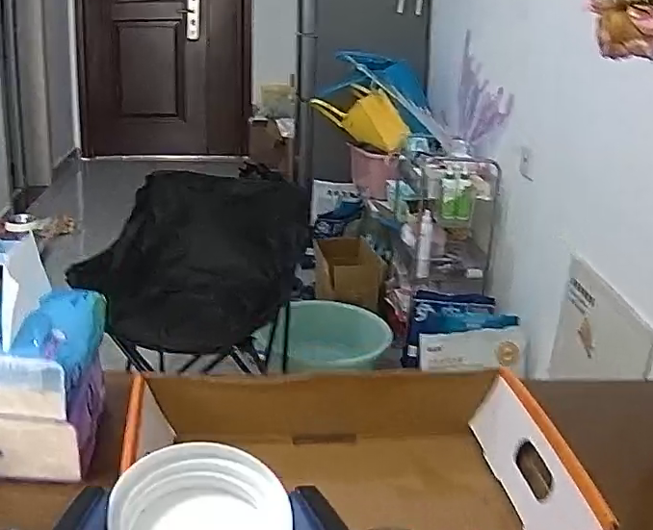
Operator: camera to the spot at (64, 336) distance pls
In cm, please. Answer in a sentence.
Robot: The camera sees the spot at (64, 336) at a depth of 54.0 cm.
Operator: Give the pixel coordinates of a cardboard box.
Robot: (359, 455)
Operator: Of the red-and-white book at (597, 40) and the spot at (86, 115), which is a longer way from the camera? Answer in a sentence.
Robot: I can't spot any red-and-white book.
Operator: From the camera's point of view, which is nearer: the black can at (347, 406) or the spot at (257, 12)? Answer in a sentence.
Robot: I can't spot any black can.
Operator: Range to the brown counter at (639, 444)? In cm, please. Answer in a sentence.
Robot: The brown counter at (639, 444) is at a depth of 65.7 cm.
